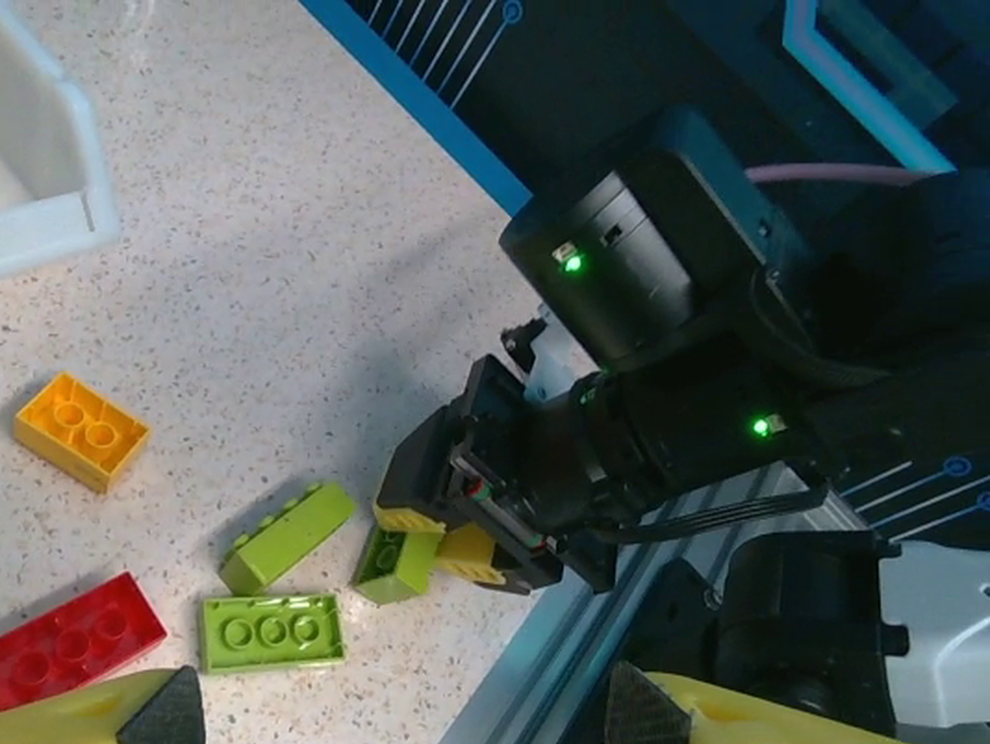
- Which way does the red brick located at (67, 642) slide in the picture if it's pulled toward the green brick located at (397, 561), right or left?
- Right
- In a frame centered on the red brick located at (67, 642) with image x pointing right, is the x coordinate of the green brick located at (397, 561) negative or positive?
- Positive
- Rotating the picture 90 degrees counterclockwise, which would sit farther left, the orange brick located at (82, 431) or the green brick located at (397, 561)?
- The orange brick
